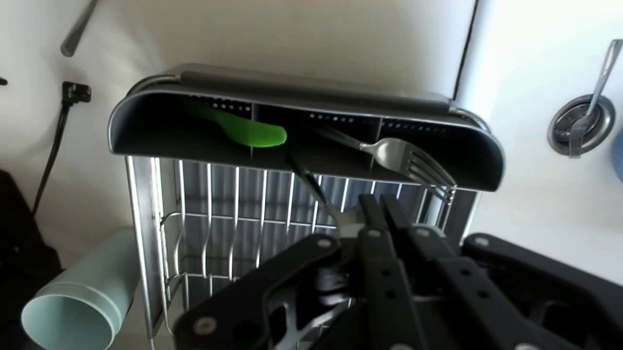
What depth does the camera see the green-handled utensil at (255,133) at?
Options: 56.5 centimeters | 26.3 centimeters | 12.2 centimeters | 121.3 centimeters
26.3 centimeters
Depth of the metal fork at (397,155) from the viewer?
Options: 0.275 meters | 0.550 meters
0.275 meters
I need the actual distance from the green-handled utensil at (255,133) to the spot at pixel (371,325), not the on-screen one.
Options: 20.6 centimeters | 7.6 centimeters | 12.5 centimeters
20.6 centimeters
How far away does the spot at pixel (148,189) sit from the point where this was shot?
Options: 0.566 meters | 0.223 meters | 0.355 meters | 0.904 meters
0.355 meters
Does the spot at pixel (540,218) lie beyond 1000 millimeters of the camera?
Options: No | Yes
No
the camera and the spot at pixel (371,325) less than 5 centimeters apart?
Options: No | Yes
No
